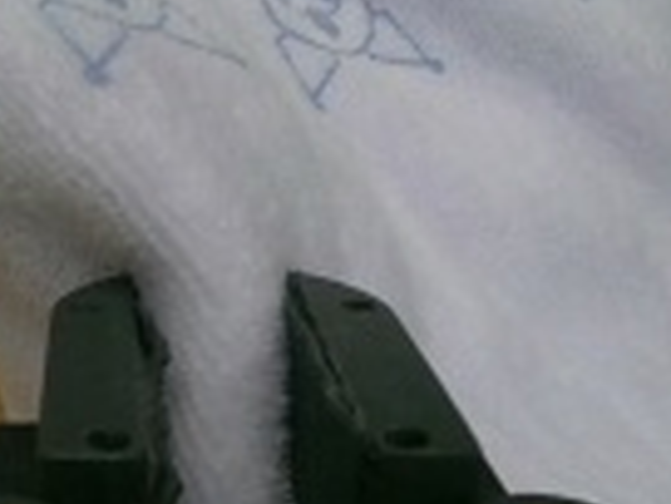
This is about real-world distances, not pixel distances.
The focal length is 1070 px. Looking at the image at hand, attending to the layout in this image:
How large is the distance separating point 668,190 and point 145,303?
0.358 ft

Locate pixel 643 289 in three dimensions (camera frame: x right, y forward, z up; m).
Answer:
(0.045, 0.176, -0.006)

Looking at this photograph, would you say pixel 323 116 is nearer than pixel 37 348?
No

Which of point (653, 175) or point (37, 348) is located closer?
point (37, 348)

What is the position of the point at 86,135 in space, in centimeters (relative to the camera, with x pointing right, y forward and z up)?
(-2.2, 9.2, 1.0)

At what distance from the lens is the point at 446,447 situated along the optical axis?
0.258 feet

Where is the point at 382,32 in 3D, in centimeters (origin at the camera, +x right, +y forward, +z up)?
(0.6, 16.3, 3.2)

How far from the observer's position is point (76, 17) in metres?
0.096

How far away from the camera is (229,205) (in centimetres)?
9.9

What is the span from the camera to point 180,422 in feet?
0.310

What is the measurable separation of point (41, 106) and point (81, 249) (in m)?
0.015

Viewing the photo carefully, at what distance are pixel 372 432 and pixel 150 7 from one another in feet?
0.168

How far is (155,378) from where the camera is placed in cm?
9.2

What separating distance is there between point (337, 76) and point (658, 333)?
0.064 meters

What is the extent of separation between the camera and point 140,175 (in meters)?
0.094

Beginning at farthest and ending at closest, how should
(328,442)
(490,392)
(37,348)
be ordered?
(490,392), (37,348), (328,442)

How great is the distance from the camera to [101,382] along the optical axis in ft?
0.272

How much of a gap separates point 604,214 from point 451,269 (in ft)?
0.114

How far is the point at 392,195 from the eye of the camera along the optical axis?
0.151 m

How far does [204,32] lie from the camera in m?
0.114

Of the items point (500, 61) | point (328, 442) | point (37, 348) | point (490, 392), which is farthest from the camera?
point (500, 61)
